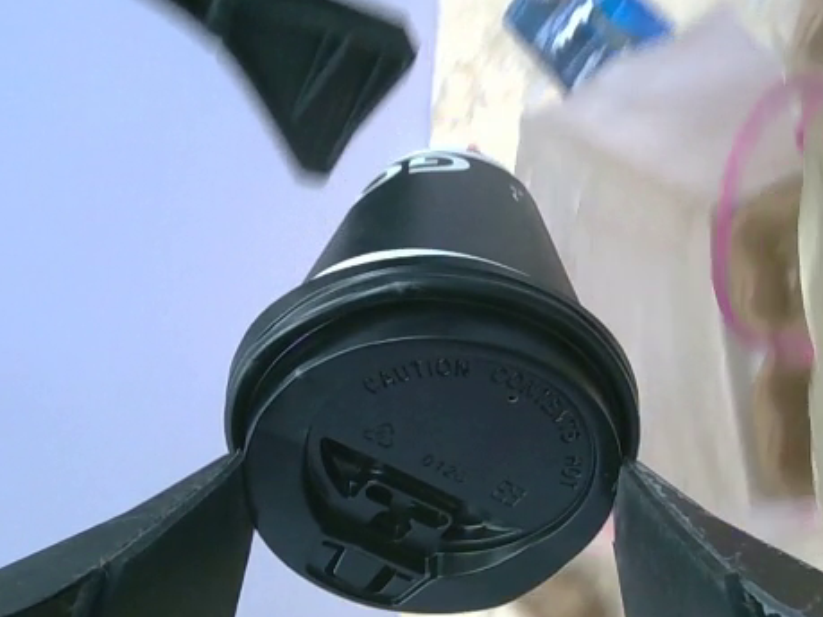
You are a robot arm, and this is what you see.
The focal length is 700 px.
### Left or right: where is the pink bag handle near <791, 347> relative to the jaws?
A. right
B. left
A

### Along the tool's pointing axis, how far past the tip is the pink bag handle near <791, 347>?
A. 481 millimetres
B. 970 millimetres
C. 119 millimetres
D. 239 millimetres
D

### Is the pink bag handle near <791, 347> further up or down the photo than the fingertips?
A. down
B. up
B

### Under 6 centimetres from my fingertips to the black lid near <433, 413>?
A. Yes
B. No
A

